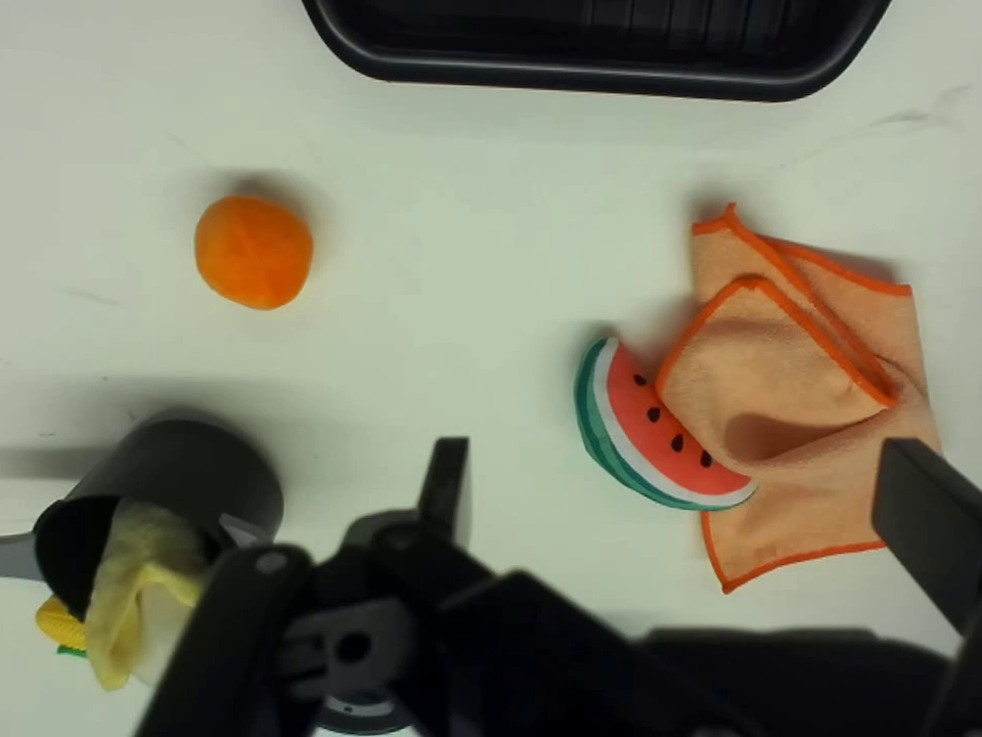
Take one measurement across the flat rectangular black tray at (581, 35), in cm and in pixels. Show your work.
Physical size ≈ 22.6 cm
Edges: (331, 51), (859, 51)
Size in the image = 859 − 331 = 528 px
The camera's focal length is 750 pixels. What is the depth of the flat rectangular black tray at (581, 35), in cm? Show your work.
Depth = focal length × physical size / size in the image = 750 × 22.6 / 528 = 32.1 cm
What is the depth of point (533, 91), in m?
0.358
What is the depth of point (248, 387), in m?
0.444
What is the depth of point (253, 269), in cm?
36.1
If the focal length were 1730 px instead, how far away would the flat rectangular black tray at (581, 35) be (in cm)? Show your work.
Depth = focal length × physical size / size in the image = 1730 × 22.6 / 528 = 74.0 cm
